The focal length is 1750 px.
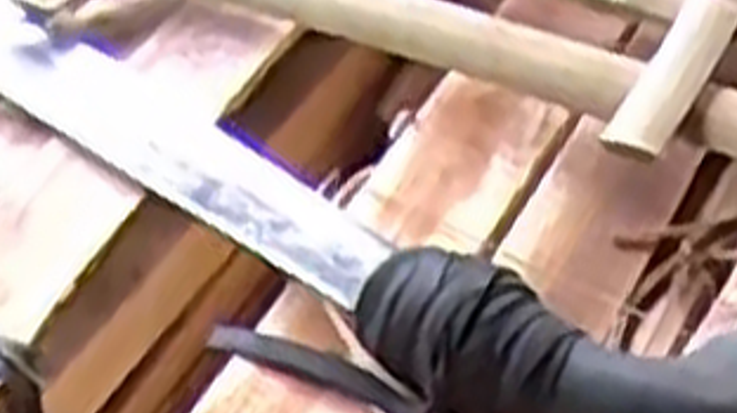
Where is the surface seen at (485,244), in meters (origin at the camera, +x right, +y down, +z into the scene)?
(0.040, 0.013, 0.600)

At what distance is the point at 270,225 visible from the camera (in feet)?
1.92

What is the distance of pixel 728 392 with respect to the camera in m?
0.50

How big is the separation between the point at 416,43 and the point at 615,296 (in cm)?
12.9

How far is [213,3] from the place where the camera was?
2.268 feet

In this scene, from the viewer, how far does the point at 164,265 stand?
0.66 metres

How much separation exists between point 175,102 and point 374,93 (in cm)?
8.7

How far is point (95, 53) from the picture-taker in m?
0.68

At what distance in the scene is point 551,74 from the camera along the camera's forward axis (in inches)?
25.13

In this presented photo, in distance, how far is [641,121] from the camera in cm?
60.7

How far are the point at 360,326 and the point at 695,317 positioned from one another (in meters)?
0.12

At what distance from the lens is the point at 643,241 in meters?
0.61

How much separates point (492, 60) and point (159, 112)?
123mm

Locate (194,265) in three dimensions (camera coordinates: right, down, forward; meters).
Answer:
(-0.064, 0.022, 0.658)

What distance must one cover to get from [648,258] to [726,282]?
2.8cm

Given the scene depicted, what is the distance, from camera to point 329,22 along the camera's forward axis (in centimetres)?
66.9

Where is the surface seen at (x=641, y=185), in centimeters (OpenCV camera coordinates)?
(9.7, -0.7, 61.9)
